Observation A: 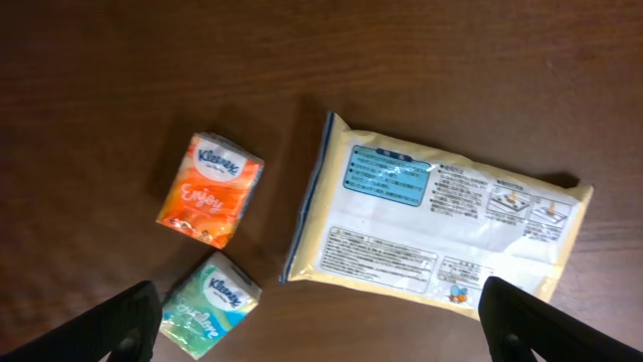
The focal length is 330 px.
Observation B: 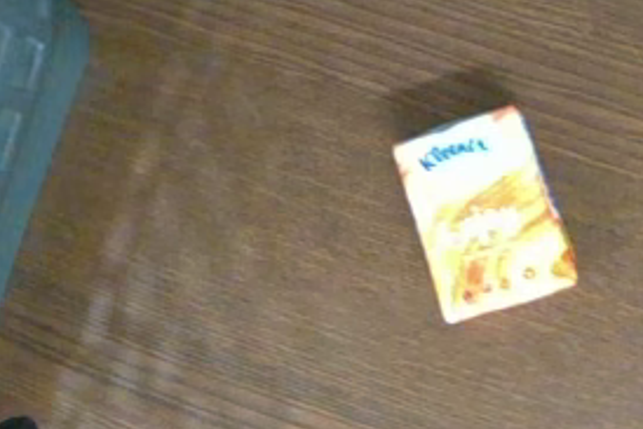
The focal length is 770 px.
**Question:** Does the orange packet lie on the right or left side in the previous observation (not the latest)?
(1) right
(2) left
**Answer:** (2)

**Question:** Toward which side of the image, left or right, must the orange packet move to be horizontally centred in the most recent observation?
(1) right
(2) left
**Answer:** (2)

